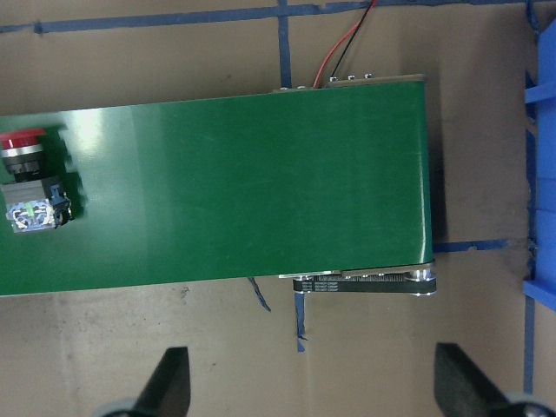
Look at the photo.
[INFO] farther one between the point at (288, 122) and the point at (506, 215): the point at (506, 215)
[INFO] distance camera to the point at (146, 91): 389 mm
[INFO] real distance the point at (541, 44) to the point at (506, 215): 164 mm
[INFO] the point at (28, 376) z-depth: 425 mm
[INFO] viewer distance to the point at (436, 46): 385 mm
